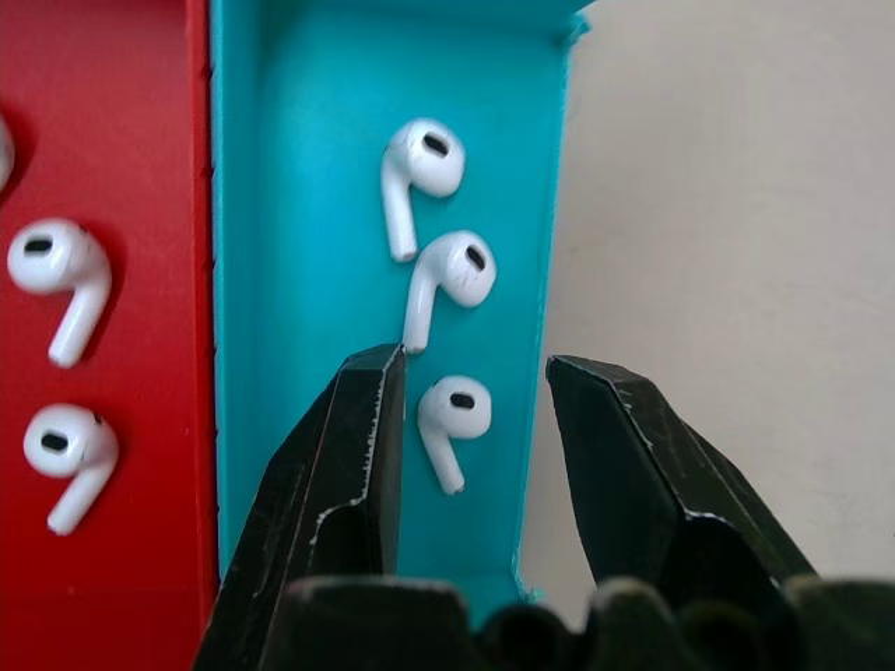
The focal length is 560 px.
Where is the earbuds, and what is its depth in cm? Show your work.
Position in the image: (450, 418)
Edges: (432, 464), (469, 380)
Size in the image = √((469 − 432)² + (464 − 380)²) = 92 px
Real size ≈ 2.2 cm
Depth = focal length × real size ÷ size in the image = 560 × 2.2 ÷ 92 = 13.4 cm
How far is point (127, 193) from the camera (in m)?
0.123
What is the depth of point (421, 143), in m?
0.121
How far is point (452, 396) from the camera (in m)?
0.133
